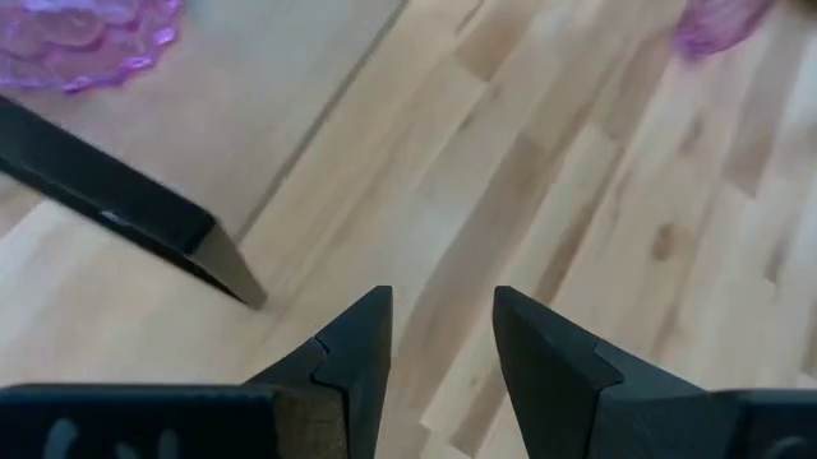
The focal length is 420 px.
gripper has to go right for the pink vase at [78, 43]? no
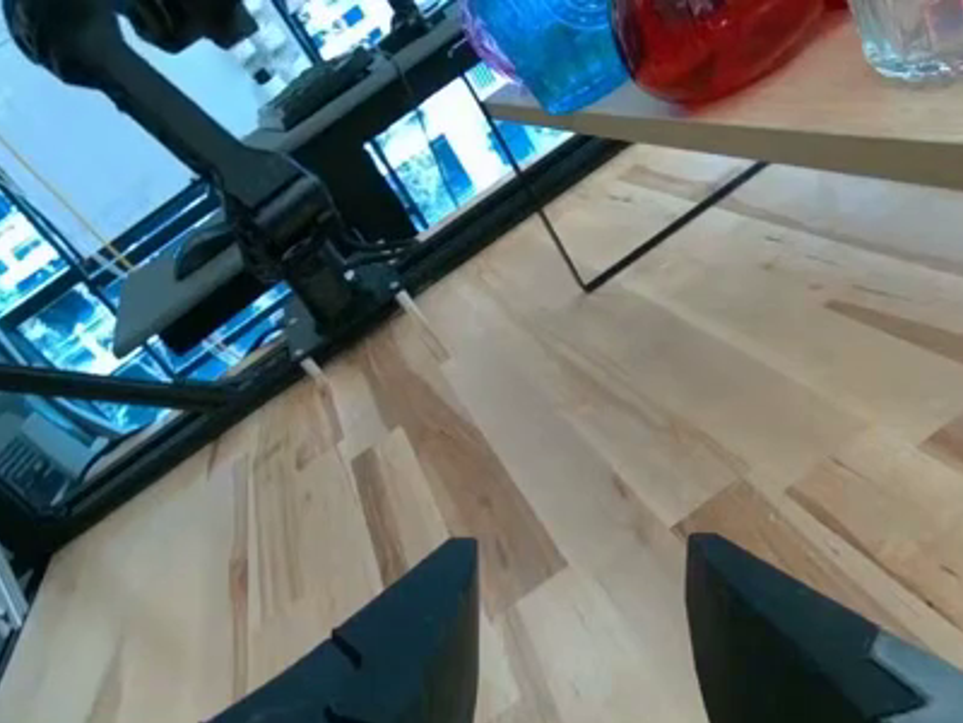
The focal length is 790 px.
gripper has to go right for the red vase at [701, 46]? yes
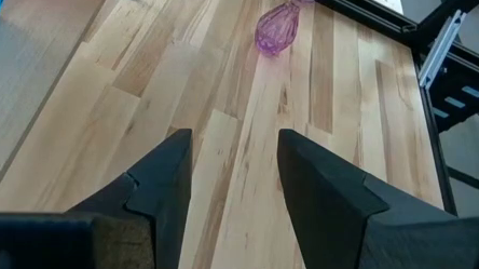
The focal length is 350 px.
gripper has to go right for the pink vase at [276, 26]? yes
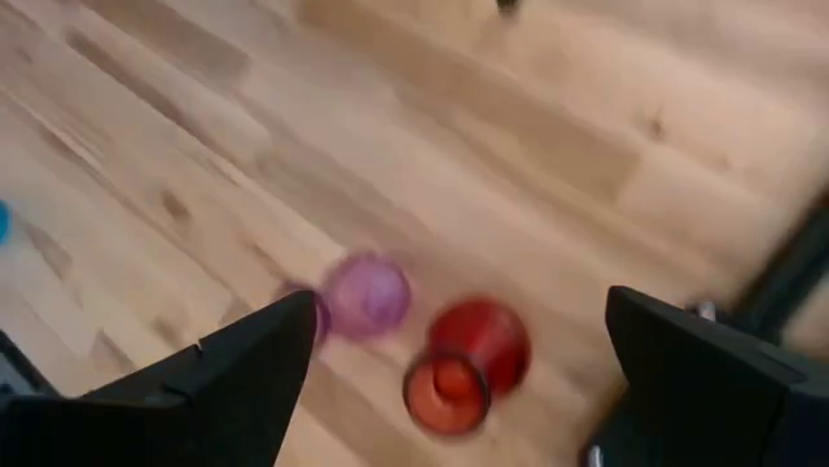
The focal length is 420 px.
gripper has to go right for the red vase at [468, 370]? yes
